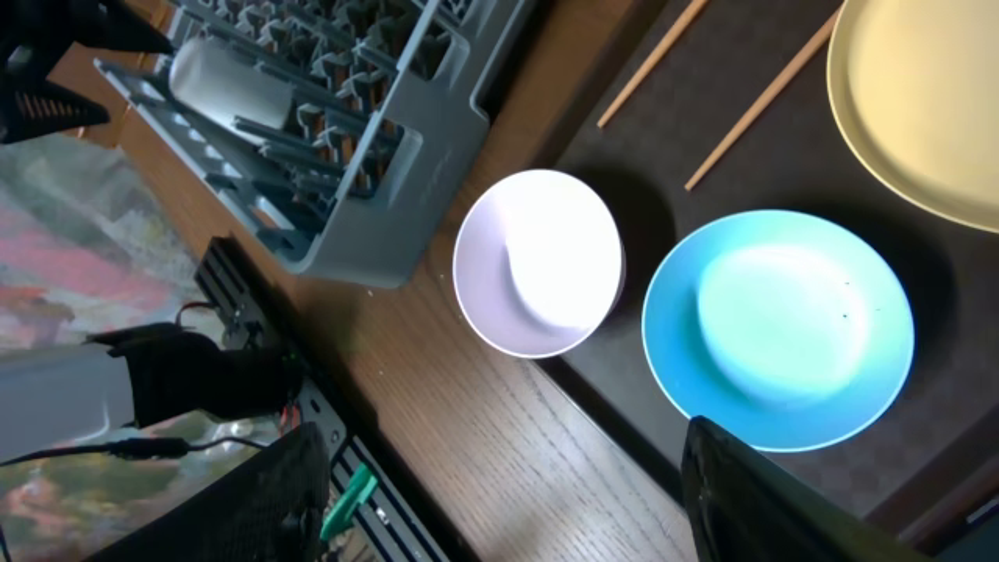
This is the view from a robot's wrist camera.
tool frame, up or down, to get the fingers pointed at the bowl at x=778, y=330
down
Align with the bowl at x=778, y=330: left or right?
right
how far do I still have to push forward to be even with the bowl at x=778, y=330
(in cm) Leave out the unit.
17.7
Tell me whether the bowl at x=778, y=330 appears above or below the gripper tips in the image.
above
